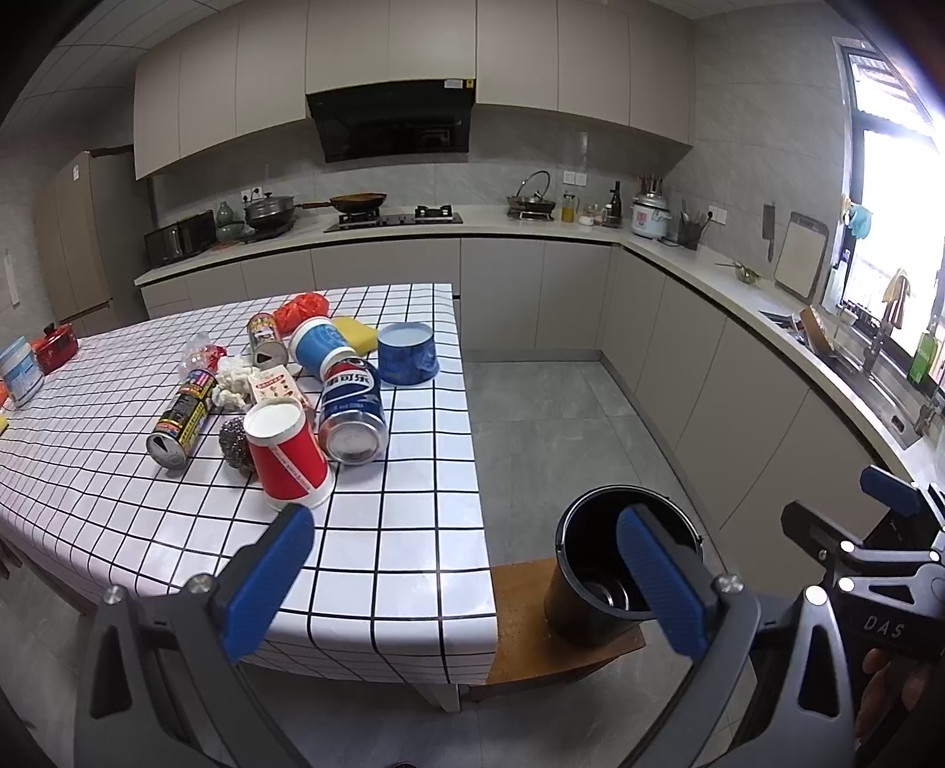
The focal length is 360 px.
The white-tiled island is the goal; which way does the blue cup at (408, 361) move relative to the camera: farther or closer?
Answer:
closer
Please say whether the blue cup at (408, 361) is narrow enough for gripper fingers that open to 10 cm.
Answer:
yes
Relative to the black trash bin at (595, 601), which way is the red paper cup at (293, 470) in the photo: right or left?
Answer:
left
With respect to the picture, does the blue cup at (408, 361) head down or up to reach the black trash bin at (595, 601)?
Answer:
down
Imagine someone sliding the black trash bin at (595, 601) over to the blue cup at (408, 361). Right or left, in the image?
Answer:
left
Toward the black trash bin at (595, 601): must the white-tiled island shift left or right in the frame?
Answer:
right
Judging by the image, which way, down or up, should the white-tiled island go to reach the red paper cup at (293, 470)?
Answer:
up
With the camera as the reference point, is the black trash bin at (595, 601) closer or farther than the white-tiled island?
Answer:
farther
